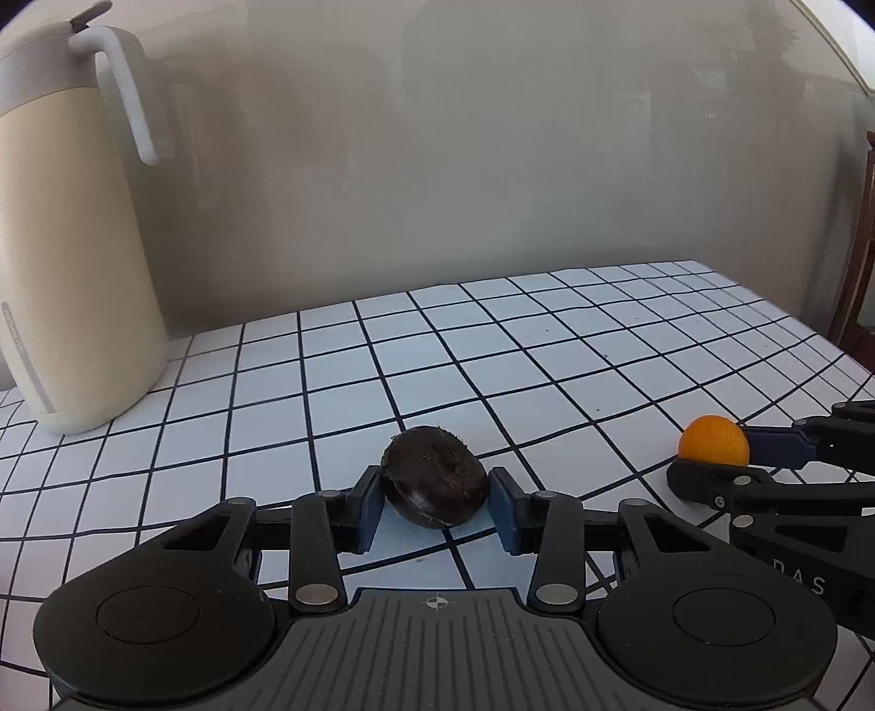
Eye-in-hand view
From the image, the width of the dark fruit at (432,477) is estimated at 40 mm.
The dark fruit at (432,477) is at a depth of 135 mm.
The distance from the small round orange fruit at (712,438) to the dark fruit at (432,477) is 123 mm.
The camera is separated from the small round orange fruit at (712,438) by 149 mm.
